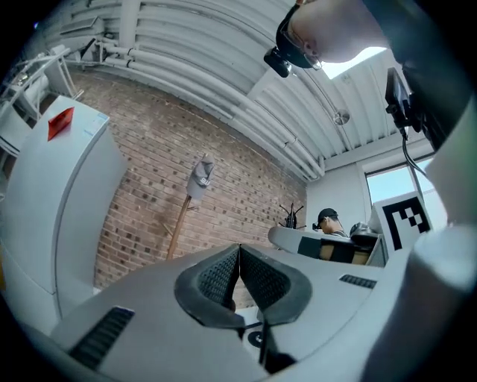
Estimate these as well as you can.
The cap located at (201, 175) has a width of 4.1 inches.
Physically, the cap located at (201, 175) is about 10.2 inches in length.
